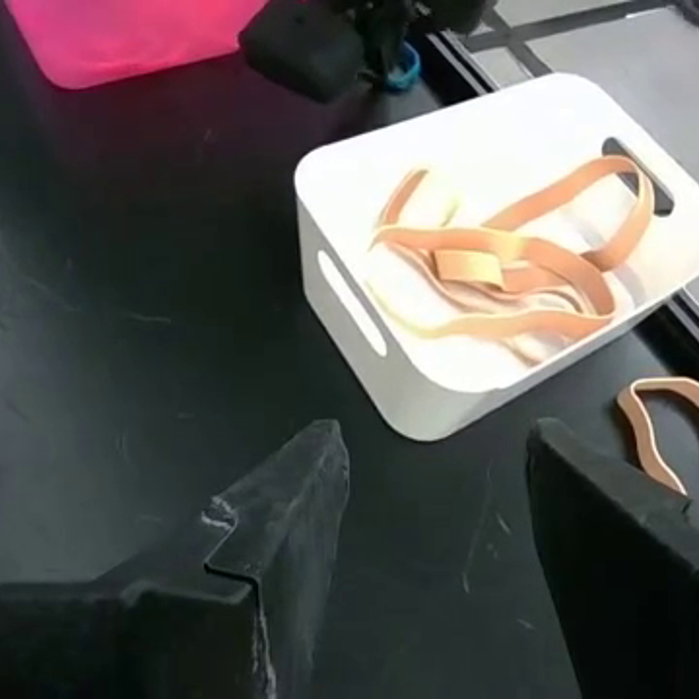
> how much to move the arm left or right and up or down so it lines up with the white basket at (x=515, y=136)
2.5 inches right, 1.6 inches up
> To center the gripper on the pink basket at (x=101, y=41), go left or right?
left
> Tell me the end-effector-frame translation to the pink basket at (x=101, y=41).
7.6 inches left, 3.8 inches up, 13.7 inches forward
